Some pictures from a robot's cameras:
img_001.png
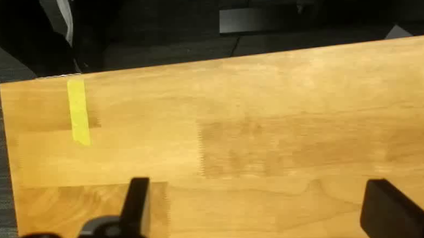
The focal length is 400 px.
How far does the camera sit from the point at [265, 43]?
4.1 ft

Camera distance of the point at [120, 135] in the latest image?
1.7 ft

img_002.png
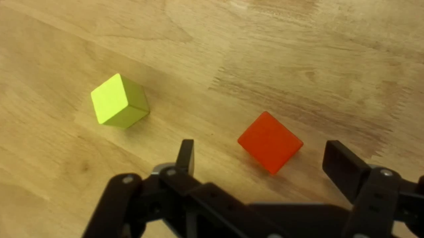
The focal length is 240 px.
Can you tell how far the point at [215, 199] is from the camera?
0.3 ft

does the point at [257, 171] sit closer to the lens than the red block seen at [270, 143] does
no

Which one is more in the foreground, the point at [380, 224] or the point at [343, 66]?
the point at [380, 224]

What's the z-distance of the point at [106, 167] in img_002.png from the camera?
0.7 ft

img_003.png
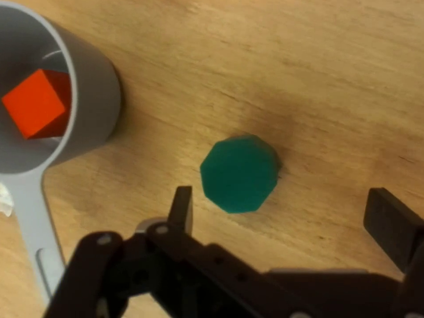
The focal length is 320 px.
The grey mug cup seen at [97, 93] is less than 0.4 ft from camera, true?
no

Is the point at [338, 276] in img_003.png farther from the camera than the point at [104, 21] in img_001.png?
no

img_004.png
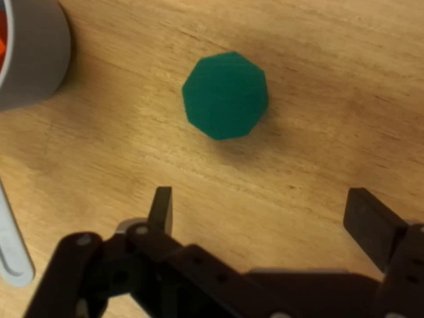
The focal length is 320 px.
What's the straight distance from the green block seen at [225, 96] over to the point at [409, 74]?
0.3 ft

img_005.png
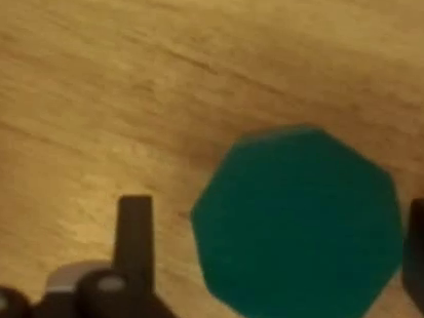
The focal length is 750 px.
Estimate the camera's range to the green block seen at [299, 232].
0.5 ft

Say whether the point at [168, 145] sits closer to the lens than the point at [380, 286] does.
no

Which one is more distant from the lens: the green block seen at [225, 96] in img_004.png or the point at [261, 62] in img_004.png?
the point at [261, 62] in img_004.png

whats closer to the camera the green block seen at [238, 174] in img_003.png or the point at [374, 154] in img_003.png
the green block seen at [238, 174] in img_003.png

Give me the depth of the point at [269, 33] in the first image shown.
4.1 ft

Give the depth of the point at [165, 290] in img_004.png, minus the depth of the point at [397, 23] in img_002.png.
-0.3 ft

